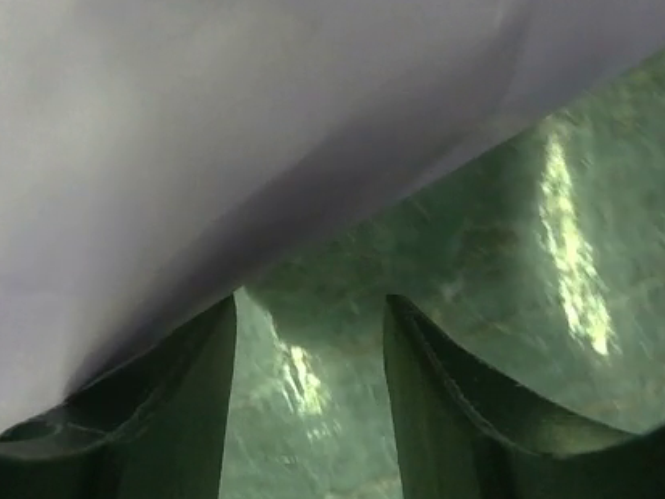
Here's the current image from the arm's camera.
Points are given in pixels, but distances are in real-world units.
> How far is the spot at pixel (464,449) away from the spot at pixel (359,0)?
9.0 centimeters
> How much distance separates the camera from the spot at pixel (297,21)?
12.8 centimeters
> The spot at pixel (4,398) or the spot at pixel (359,0): which one is nearer the camera?
the spot at pixel (359,0)
> In terms of depth, which comes first from the camera: the spot at pixel (277,23) or the spot at pixel (285,412)?
the spot at pixel (277,23)
> what's the real distance the spot at pixel (4,398) to the spot at pixel (277,23)
12.3 centimeters
> please estimate depth for the spot at pixel (464,449)
7.3 centimeters
> Find out if the spot at pixel (313,408) is farther than 30 centimeters from the camera
True or false?
false
